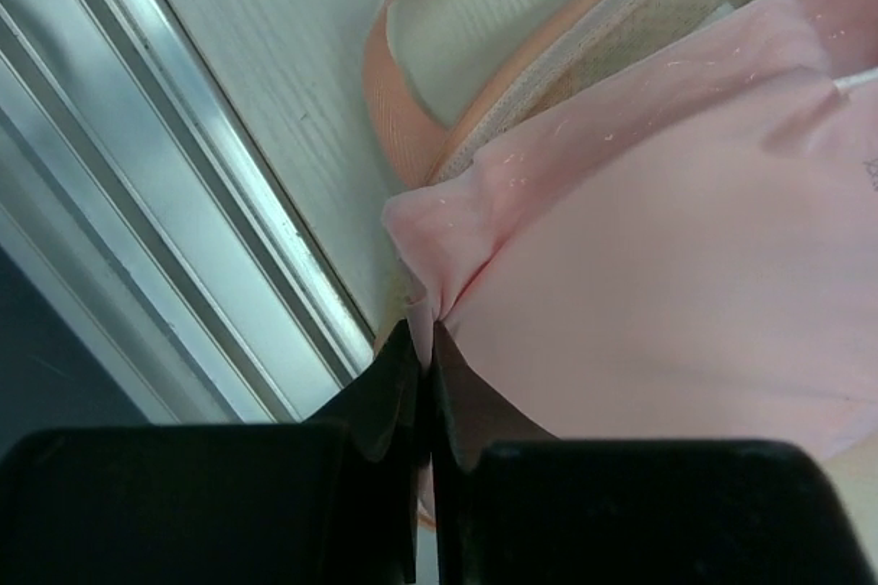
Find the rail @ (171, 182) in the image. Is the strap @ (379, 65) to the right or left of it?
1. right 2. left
1
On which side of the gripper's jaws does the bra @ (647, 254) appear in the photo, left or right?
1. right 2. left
1
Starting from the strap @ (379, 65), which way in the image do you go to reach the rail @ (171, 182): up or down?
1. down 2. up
1
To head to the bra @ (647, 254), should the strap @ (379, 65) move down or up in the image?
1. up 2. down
2
